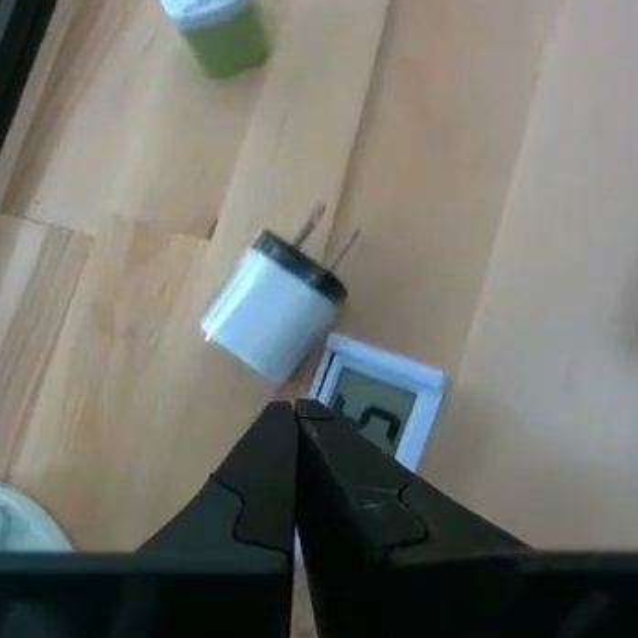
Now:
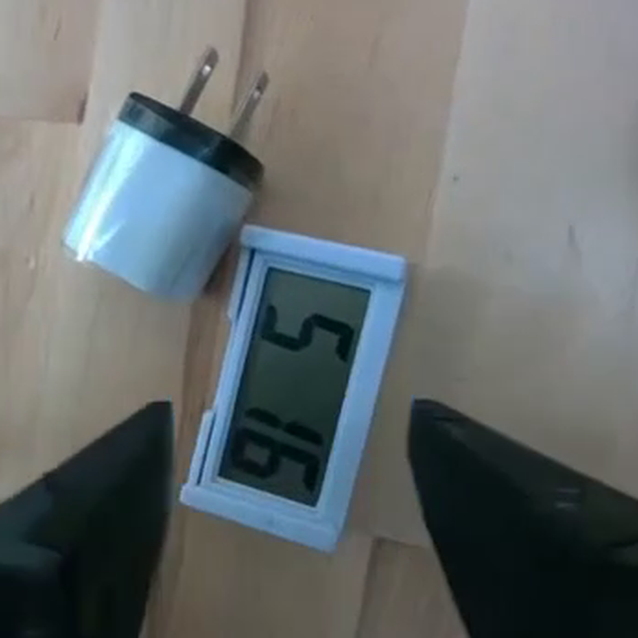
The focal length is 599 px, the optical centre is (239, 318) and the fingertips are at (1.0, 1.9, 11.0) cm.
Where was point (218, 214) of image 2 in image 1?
[315, 323]
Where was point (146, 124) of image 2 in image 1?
[273, 253]
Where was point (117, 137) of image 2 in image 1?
[249, 258]
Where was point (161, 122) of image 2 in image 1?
[284, 253]
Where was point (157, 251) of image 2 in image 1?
[269, 344]
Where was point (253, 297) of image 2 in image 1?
[329, 387]
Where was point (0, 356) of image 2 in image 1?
[116, 406]
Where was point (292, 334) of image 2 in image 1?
[354, 418]
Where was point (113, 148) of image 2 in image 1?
[245, 266]
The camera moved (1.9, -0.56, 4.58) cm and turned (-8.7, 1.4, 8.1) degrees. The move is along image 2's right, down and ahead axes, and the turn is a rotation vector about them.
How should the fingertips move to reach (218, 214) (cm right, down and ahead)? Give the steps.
Same point in image 1: (315, 323)
Lens distortion: small
Without the rotation = (315, 323) rotated by (8.7, -1.4, -8.1) degrees = (294, 222)
Shift in x = 294 - 218 = 76 px
Pixels from centre = 294 - 239 = 55 px
Depth = (focal length * move right - pixels from centre * move ahead) / shift = (599 * 1.9 - 55 * 4.58) / 76 = (1138.1 - 251.9) / 76 = 886.2 / 76 = 11.7 cm
Right of the camera = (x - centre x) * depth / focal length = (218 - 239) * 11.7 / 599 = -0.4 cm
Down from the camera = (y - centre y) * depth / focal length = (214 - 318) * 11.7 / 599 = -2.0 cm
Offset = (right, down, depth) - fingertips = (-0.4, -2.0, 11.7) - (1.0, 1.9, 11.0) = (-1.4, -3.9, 0.7) cm
If I closed now, would that point be between the fingertips? no
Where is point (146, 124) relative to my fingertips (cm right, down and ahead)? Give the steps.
Same point in image 1: (273, 253)
Lens distortion: small
Without the rotation = (273, 253) rotated by (8.7, -1.4, -8.1) degrees = (243, 156)
Shift in x = 243 - 146 = 97 px
Pixels from centre = 243 - 239 = 4 px
Depth = (focal length * move right - pixels from centre * move ahead) / shift = (599 * 1.9 - 4 * 4.58) / 97 = (1138.1 - 18.32) / 97 = 1119.78 / 97 = 11.5 cm
Right of the camera = (x - centre x) * depth / focal length = (146 - 239) * 11.5 / 599 = -1.8 cm
Down from the camera = (y - centre y) * depth / focal length = (124 - 318) * 11.5 / 599 = -3.7 cm
Offset = (right, down, depth) - fingertips = (-1.8, -3.7, 11.5) - (1.0, 1.9, 11.0) = (-2.8, -5.6, 0.5) cm
If I closed now, would that point be between the fingertips? no
